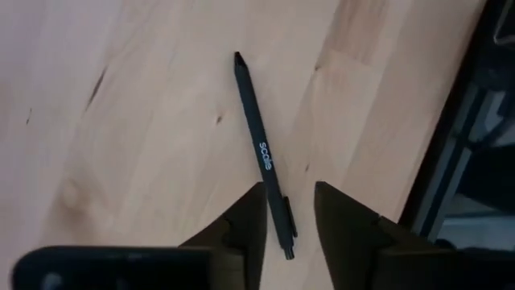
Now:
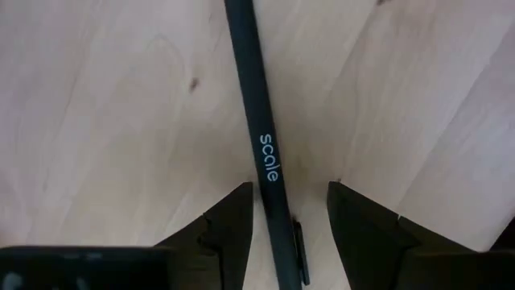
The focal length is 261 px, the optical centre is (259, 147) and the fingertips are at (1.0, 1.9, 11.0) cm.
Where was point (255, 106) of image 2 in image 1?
[255, 128]
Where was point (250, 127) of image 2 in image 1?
[253, 139]
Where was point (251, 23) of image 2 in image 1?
[250, 85]
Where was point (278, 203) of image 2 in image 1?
[272, 183]
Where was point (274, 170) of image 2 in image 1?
[269, 162]
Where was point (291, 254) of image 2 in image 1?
[285, 219]
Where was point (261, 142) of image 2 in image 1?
[260, 147]
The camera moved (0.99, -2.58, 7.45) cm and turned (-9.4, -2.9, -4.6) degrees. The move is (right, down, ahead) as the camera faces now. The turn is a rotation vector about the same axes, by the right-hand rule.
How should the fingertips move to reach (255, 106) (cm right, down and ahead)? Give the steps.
Match in image 1: (255, 128)
Lens distortion: small
Corrected for the turn = (255, 128) rotated by (9.4, 2.9, 4.6) degrees = (272, 84)
Parallax in y = 84 - 106 = -22 px
Pixels from centre = 84 - 147 = -63 px
Depth = (focal length * move down - pixels from centre * move ahead) / parallax = (261 * (-2.58) - (-63) * 7.45) / (-22) = (-673.38 - (-469.35)) / (-22) = -204.03 / (-22) = 9.3 cm
Right of the camera = (x - centre x) * depth / focal length = (255 - 259) * 9.3 / 261 = -0.1 cm
Down from the camera = (y - centre y) * depth / focal length = (106 - 147) * 9.3 / 261 = -1.5 cm
From the fingertips = (right, down, depth) - fingertips = (-0.1, -1.5, 9.3) - (1.0, 1.9, 11.0) = (-1.1, -3.4, -1.7) cm
Is that point where the fingertips would close? no
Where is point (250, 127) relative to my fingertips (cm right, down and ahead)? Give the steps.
Match in image 1: (253, 139)
Lens distortion: small
Corrected for the turn = (253, 139) rotated by (9.4, 2.9, 4.6) degrees = (269, 96)
Parallax in y = 96 - 127 = -31 px
Pixels from centre = 96 - 147 = -51 px
Depth = (focal length * move down - pixels from centre * move ahead) / parallax = (261 * (-2.58) - (-51) * 7.45) / (-31) = (-673.38 - (-379.95)) / (-31) = -293.43 / (-31) = 9.5 cm
Right of the camera = (x - centre x) * depth / focal length = (250 - 259) * 9.5 / 261 = -0.3 cm
Down from the camera = (y - centre y) * depth / focal length = (127 - 147) * 9.5 / 261 = -0.7 cm
From the fingertips = (right, down, depth) - fingertips = (-0.3, -0.7, 9.5) - (1.0, 1.9, 11.0) = (-1.3, -2.6, -1.5) cm
Is that point where the fingertips would close? no
